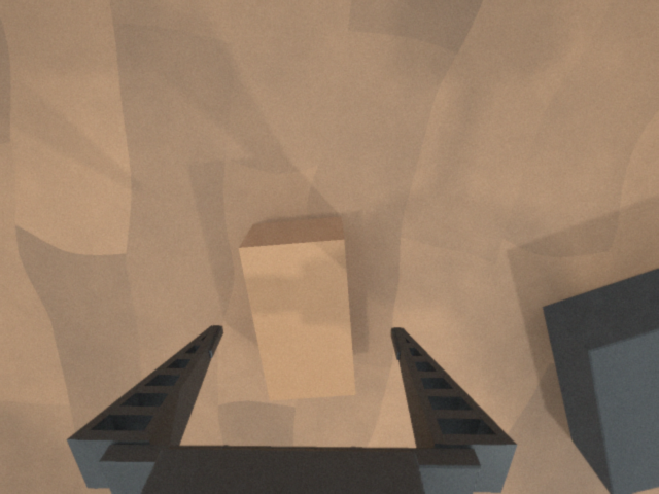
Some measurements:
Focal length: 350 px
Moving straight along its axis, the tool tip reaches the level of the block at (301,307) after 2.1 cm.
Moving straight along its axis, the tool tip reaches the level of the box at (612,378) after 1.4 cm.
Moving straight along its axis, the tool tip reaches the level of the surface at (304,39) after 6.0 cm.
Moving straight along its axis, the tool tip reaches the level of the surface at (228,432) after 5.4 cm.
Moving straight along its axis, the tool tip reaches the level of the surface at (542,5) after 6.1 cm.
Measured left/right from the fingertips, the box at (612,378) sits 16.7 cm right.
